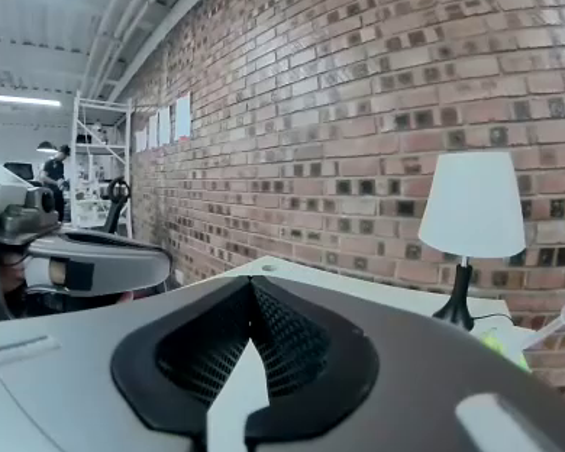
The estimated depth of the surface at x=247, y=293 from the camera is 0.11 m.
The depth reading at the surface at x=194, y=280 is 1.37 m.
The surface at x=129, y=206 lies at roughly 2.06 m from the camera.
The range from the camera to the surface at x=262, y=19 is 0.70 m.
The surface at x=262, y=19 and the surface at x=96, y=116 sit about 2.34 m from each other.
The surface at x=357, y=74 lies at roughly 0.57 m from the camera.
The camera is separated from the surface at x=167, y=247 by 1.57 m.
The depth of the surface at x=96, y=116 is 1.74 m.
